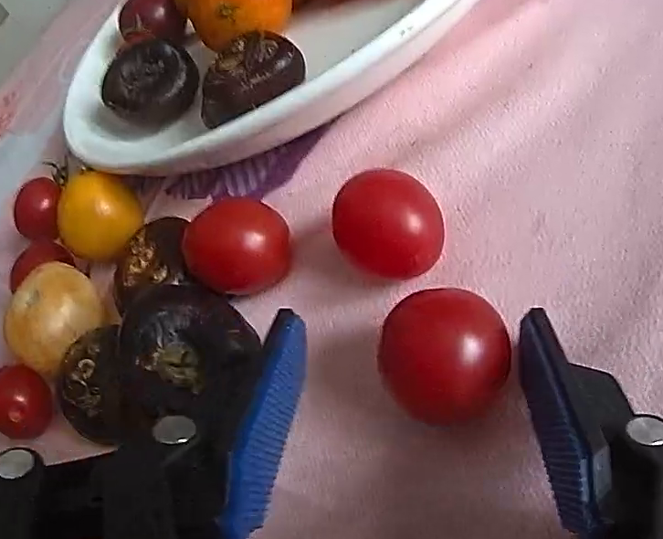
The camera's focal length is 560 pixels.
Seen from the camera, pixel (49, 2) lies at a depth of 1240 mm.
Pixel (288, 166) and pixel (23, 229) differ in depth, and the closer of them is pixel (288, 166).
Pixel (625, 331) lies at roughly 114 mm from the camera.
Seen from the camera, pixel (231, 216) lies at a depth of 165 mm.
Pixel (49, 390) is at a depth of 199 mm.
